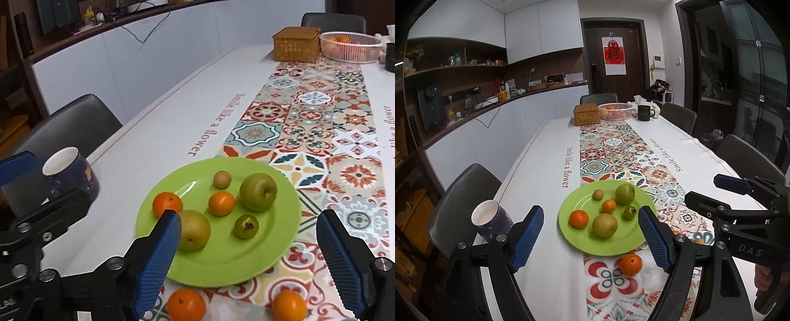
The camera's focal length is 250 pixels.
By my estimate, the patterned runner @ 310,124 is 18.8 inches from the camera.
The surface at 315,19 lies at roughly 43.7 inches from the camera.
Of the pear @ 193,230 and the surface at 287,168, the one nearer the lens is the pear @ 193,230.
The estimated depth of the green apple @ 258,192 from the camera is 12.2 inches.
